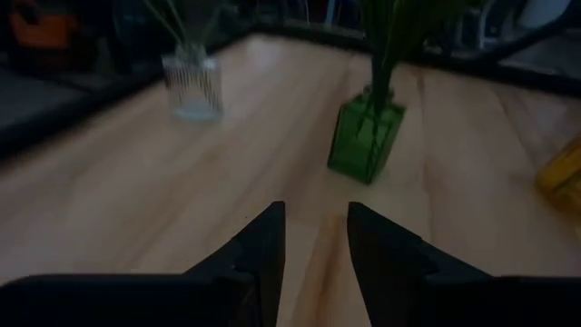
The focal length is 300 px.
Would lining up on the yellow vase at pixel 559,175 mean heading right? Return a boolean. True
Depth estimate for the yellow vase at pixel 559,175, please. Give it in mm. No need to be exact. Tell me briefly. About 305 millimeters.
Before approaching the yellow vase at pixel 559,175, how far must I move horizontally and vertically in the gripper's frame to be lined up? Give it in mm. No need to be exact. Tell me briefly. Shift 269 millimeters to the right and 58 millimeters down.
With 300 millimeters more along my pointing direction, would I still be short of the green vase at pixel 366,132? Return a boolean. False
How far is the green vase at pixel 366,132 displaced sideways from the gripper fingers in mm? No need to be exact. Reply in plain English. Roughly 60 millimeters to the right for the green vase at pixel 366,132.
